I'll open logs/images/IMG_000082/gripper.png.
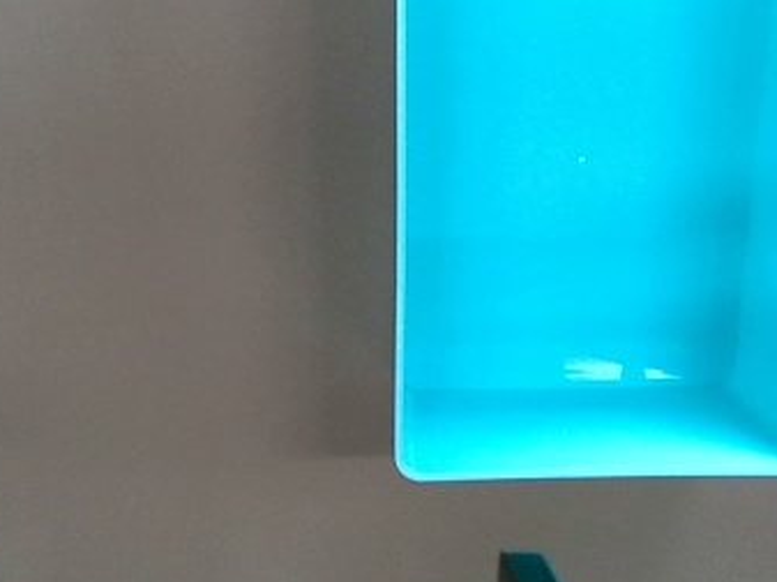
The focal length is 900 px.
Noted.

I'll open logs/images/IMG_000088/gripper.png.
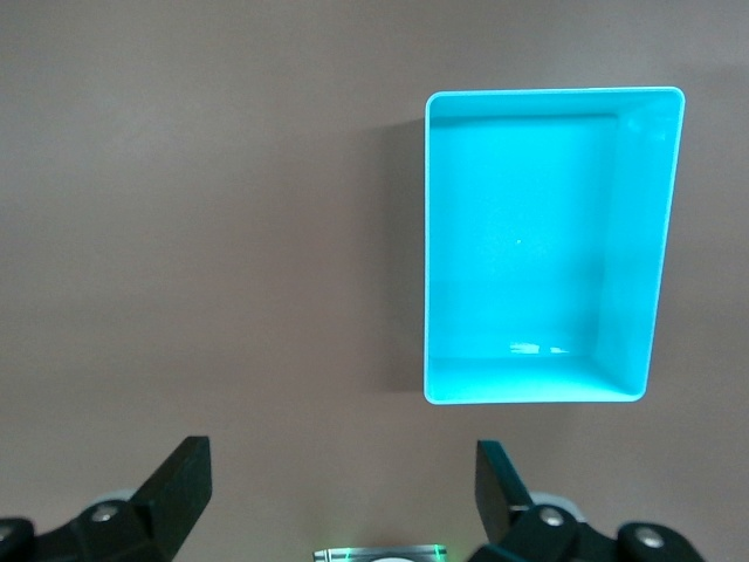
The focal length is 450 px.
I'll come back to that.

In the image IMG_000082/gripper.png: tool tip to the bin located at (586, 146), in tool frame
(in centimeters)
right by 19.0 centimetres; up by 7.3 centimetres; forward by 39.8 centimetres
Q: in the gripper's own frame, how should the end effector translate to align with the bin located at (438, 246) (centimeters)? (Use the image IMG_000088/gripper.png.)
right by 8.9 centimetres; up by 5.8 centimetres
